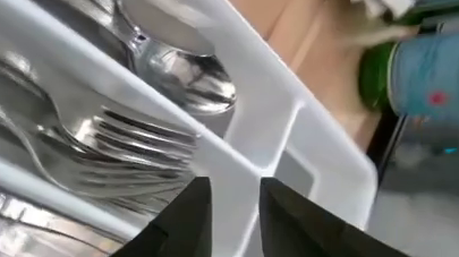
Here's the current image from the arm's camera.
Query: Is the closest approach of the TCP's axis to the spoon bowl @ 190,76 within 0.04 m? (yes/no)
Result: Yes
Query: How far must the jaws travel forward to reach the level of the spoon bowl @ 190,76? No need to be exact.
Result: About 10 cm.
